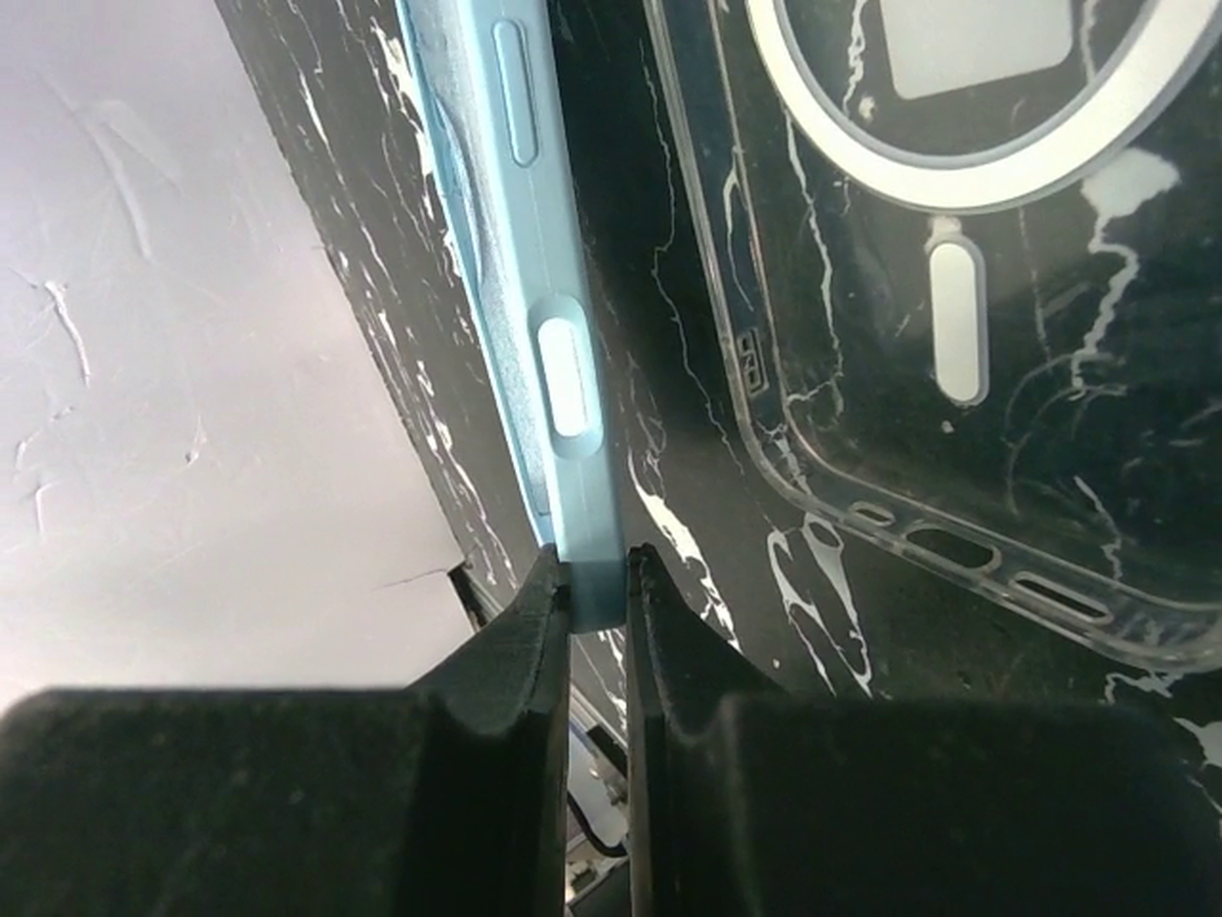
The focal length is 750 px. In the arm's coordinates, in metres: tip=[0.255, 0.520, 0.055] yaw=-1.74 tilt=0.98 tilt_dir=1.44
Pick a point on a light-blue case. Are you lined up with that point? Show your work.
Light-blue case: pixel (482, 62)
Going straight down, the gripper lands at: (736, 490)
Error right in the image ≈ -0.030 m
Error up in the image ≈ 0.085 m
Image right, in the arm's axes = (cos(yaw), sin(yaw)) = (cos(-1.74), sin(-1.74)) = (-0.168, -0.986)
Image up, in the arm's axes = (-sin(yaw), cos(yaw)) = (0.986, -0.168)
Move = error right · image right + error up · image up = -0.030 · (-0.168, -0.986) + 0.085 · (0.986, -0.168) = (0.089, 0.015) m
New position = tip + move = (0.255, 0.520) + (0.089, 0.015) = (0.344, 0.535) m
Distance to move = √(0.089² + 0.015²) = 0.090 m
Lined up (within 0.02 m)? 0.090 ≥ 0.02, so no
